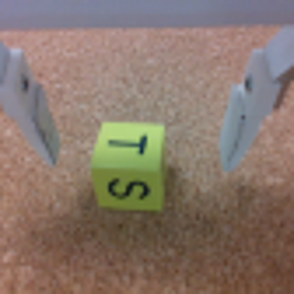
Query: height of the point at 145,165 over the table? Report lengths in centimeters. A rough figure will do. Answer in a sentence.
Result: It's 3 centimetres up.
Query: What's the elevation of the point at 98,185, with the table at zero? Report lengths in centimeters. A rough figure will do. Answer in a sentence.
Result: It's 2 centimetres up.
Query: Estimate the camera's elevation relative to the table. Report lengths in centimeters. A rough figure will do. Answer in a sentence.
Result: It's 16 centimetres up.
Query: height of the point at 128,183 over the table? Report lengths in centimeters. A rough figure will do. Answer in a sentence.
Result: It's 2 centimetres up.
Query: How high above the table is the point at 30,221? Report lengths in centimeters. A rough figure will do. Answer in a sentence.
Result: It's 0 centimetres up.
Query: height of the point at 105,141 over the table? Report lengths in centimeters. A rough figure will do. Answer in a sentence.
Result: It's 3 centimetres up.
